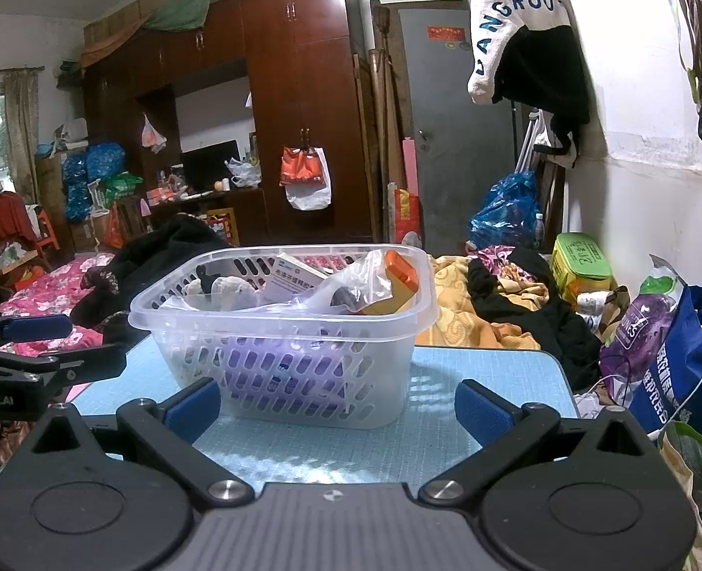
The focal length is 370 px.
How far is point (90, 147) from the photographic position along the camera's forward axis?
8.460 feet

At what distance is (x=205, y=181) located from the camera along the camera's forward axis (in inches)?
114.23

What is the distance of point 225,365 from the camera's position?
32.1 cm

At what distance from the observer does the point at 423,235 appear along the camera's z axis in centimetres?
276.4

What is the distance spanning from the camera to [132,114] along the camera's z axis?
2616mm

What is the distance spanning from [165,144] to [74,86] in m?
1.483

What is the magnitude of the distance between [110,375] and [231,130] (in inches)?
130.90

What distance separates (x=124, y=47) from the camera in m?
2.353

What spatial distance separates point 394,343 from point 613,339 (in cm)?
78.5

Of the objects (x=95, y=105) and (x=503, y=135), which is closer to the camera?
(x=503, y=135)

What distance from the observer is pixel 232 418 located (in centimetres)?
35.2

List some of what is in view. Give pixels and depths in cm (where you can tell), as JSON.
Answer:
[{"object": "light blue table", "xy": [434, 408], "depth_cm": 34.9}, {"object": "clear bag", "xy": [348, 285]}, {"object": "clear plastic basket", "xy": [294, 359]}, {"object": "brown wardrobe", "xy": [294, 111], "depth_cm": 235.9}]

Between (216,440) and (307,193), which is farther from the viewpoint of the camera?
(307,193)

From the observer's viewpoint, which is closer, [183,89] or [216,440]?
[216,440]

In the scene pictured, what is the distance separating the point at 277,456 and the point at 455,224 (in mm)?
2609

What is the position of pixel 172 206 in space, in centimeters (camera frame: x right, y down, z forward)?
(-152.7, -69.0, 286.5)

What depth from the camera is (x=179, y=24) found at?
7.133 feet

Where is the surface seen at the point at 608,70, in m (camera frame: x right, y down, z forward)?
(0.819, -0.685, 0.803)
